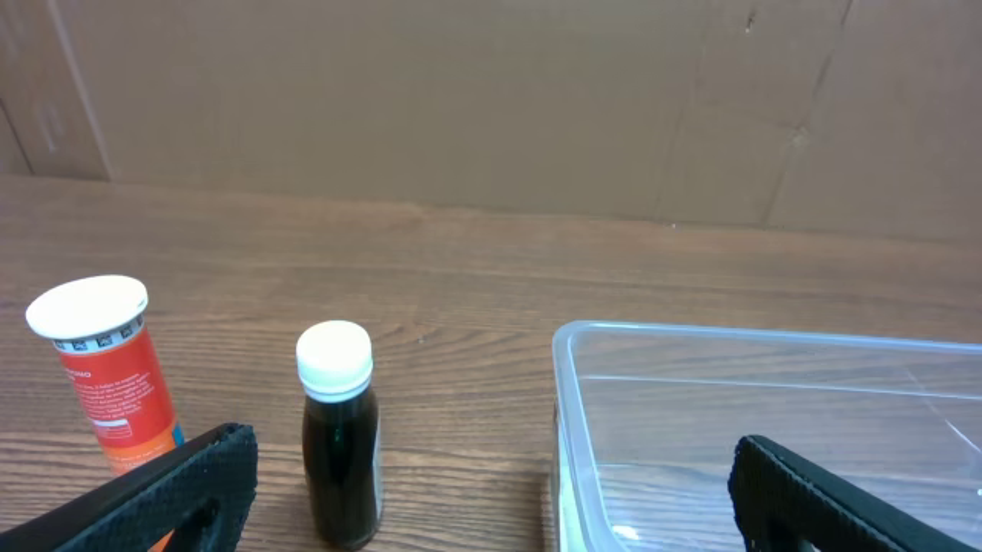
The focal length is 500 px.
Q: Relative to the gripper's fingertips, which is farther away, the white ribbed cap at (335,342) or the container at (867,400)?
A: the container
Q: To place the container at (867,400) at the dark bottle, which direction across the image would it travel, left or right?
A: left
Q: The dark bottle is the goal: which vertical direction on screen gets the white ribbed cap at (335,342) there?
A: down
